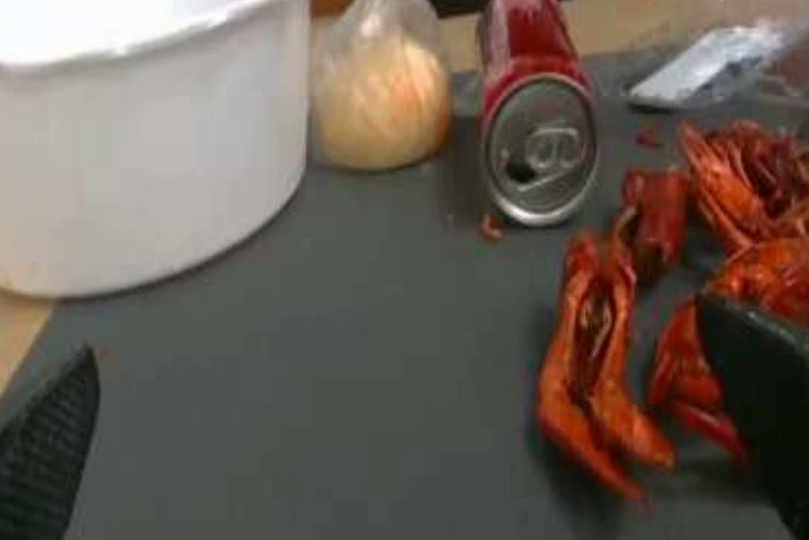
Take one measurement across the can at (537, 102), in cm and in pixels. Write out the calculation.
Real size ≈ 4.7 cm
Opposite edges: (482, 105), (593, 101)
Apparent size = √((593 − 482)² + (105 − 101)²) = 111 px
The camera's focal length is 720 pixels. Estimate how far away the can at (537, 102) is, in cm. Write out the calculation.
Distance = focal length × real size ÷ apparent size = 720 × 4.7 ÷ 111 = 30.5 cm
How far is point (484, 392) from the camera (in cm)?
25.0
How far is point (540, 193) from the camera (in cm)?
32.3
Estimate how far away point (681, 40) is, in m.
0.47
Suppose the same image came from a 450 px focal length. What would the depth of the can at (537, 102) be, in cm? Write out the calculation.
Distance = focal length × real size ÷ apparent size = 450 × 4.7 ÷ 111 = 19.1 cm
